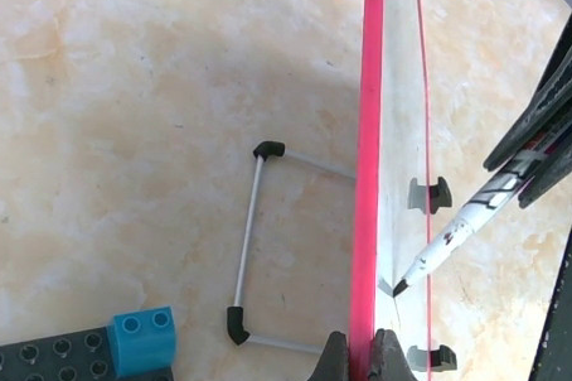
Input: how wide would u say the blue brick seen at [141, 333] is
Roughly is fine.
Output: Around 3 centimetres.
Input: How far from the camera would you say the blue brick seen at [141, 333] is? Roughly is fine.
Output: Around 30 centimetres.
